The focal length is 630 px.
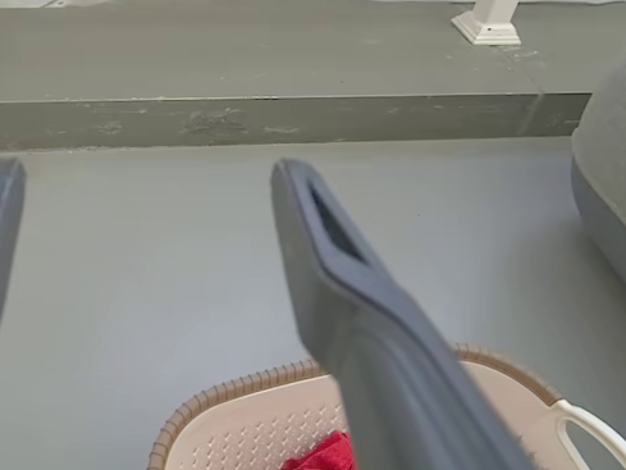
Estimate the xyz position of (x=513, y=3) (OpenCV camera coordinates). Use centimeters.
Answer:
(27.1, -32.1, 92.6)

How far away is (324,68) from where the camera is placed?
82.8cm

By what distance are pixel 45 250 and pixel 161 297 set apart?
0.436 ft

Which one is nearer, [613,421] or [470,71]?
[613,421]

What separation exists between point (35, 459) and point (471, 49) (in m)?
0.76

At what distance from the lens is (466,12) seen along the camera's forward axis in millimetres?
966

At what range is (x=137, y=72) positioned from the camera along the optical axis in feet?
2.44

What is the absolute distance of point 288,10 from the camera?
924 millimetres

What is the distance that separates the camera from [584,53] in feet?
3.21

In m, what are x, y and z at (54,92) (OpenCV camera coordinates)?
(-0.298, -0.165, 0.680)

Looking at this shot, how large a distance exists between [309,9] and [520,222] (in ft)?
1.36

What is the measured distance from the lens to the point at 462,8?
102.4 centimetres

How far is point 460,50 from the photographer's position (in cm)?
92.3

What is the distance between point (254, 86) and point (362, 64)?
0.16 metres

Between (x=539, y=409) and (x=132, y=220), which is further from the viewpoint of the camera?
(x=132, y=220)

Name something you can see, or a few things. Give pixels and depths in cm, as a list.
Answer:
- basket (242,447): 45.9 cm

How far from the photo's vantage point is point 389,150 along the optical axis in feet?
2.78
